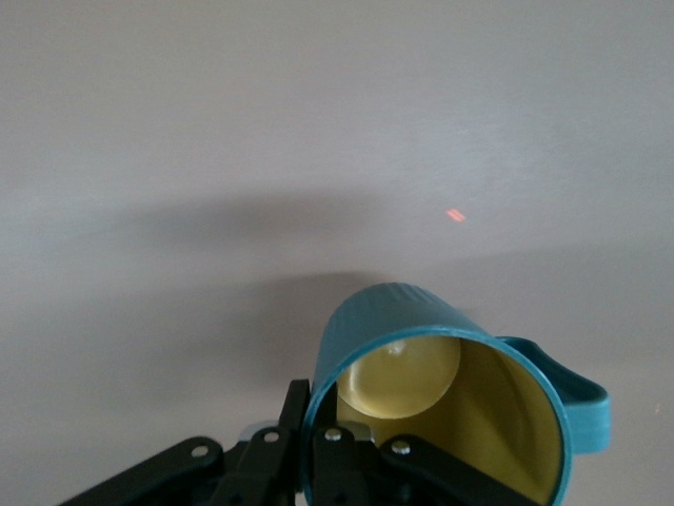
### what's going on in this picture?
a black gripper is at the rim of a blue mug with a yellow inside, against a plain grey surface.

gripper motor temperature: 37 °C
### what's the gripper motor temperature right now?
37 °C

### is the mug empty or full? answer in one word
empty

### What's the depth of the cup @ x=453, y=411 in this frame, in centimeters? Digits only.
19.7

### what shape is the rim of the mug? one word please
round

